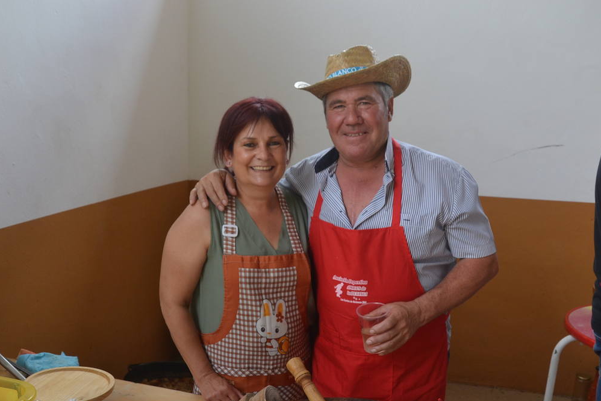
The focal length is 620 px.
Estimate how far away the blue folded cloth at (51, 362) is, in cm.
220.3
